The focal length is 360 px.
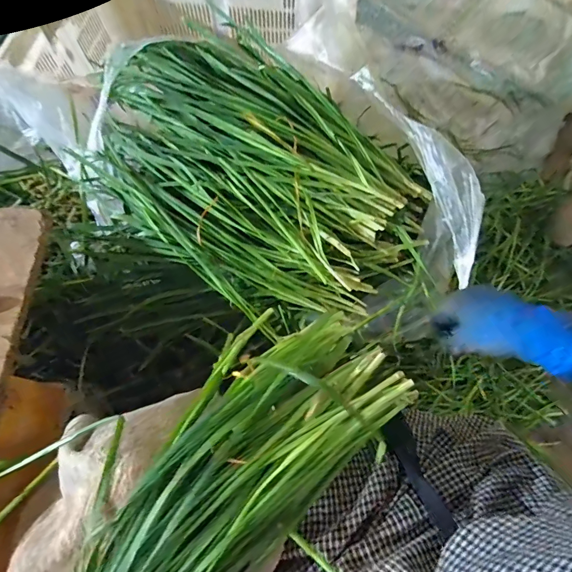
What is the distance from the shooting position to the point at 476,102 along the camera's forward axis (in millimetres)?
1177

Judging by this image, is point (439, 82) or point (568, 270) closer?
point (568, 270)

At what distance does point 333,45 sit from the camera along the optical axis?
0.566m

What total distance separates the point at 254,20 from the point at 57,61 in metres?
0.478

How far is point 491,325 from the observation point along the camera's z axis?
376 mm

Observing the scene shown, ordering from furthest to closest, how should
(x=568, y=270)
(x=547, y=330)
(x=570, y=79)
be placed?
(x=570, y=79) > (x=568, y=270) > (x=547, y=330)

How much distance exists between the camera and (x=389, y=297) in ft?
1.830

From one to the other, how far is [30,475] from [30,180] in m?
0.585

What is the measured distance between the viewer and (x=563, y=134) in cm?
119.1

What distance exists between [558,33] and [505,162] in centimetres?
55.0

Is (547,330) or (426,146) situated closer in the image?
(547,330)

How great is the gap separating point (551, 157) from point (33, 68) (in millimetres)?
1315

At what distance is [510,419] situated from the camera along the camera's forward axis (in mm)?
763

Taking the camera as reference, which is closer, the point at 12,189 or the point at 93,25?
the point at 12,189

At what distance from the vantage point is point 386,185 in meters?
0.552

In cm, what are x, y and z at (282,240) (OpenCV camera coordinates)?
(-0.5, -6.6, 52.0)

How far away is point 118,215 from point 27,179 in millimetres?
372

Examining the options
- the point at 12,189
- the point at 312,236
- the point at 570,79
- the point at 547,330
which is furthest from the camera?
the point at 570,79

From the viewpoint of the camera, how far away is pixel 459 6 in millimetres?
1288

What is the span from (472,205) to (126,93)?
1.809 ft

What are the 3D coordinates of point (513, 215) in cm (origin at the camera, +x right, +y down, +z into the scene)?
(59.3, -18.5, 94.8)

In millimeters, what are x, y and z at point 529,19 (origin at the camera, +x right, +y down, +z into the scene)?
(820, -896, 1220)

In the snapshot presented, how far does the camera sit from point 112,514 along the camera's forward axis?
293mm
